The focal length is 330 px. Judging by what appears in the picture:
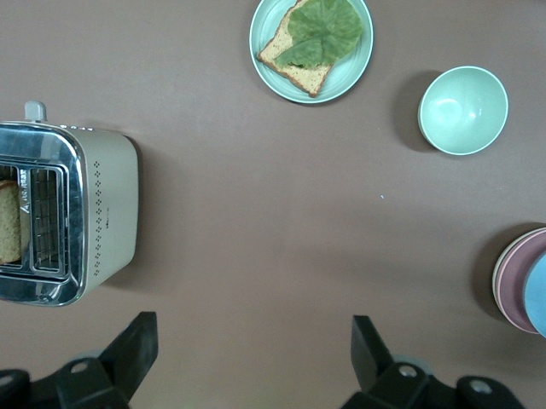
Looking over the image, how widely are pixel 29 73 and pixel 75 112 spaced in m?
0.101

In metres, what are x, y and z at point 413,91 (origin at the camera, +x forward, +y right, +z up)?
(0.557, 0.233, 0.198)

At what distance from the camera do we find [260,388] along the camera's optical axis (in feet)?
2.161

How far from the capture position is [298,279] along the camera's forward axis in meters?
0.618

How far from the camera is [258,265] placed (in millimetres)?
617

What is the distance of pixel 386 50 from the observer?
548 millimetres

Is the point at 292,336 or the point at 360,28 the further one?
the point at 292,336

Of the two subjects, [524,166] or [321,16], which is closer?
[321,16]

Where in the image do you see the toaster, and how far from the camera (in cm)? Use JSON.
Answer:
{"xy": [72, 214], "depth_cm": 43.3}

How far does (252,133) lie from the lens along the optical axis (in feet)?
1.899

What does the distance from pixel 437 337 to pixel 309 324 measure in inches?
9.66

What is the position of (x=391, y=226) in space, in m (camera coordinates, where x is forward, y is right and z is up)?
(0.596, 0.208, -0.033)

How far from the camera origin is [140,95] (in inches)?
22.62

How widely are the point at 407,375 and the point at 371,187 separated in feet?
1.663

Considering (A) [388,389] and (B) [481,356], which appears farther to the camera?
(B) [481,356]

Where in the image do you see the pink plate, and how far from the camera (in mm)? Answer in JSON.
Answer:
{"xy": [517, 281], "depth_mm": 562}

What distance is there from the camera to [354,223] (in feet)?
1.959

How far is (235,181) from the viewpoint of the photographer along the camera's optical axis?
0.594 metres

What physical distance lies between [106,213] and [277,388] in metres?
0.467
